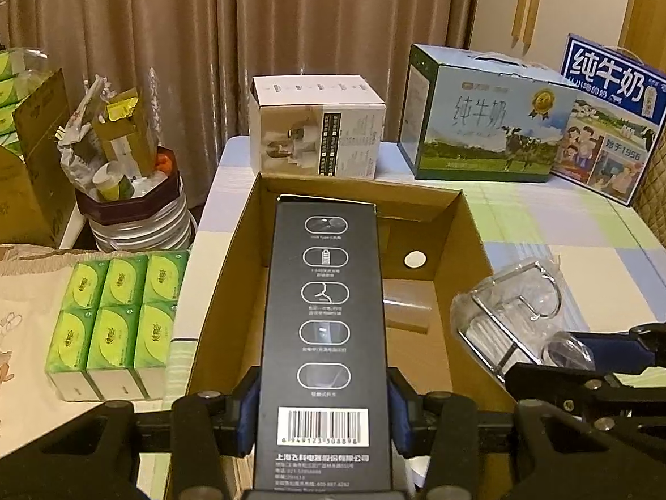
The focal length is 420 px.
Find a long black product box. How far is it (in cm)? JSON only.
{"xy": [320, 311], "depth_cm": 13.7}
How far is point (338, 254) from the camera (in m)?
0.15
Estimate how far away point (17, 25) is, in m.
1.09
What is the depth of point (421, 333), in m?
0.43
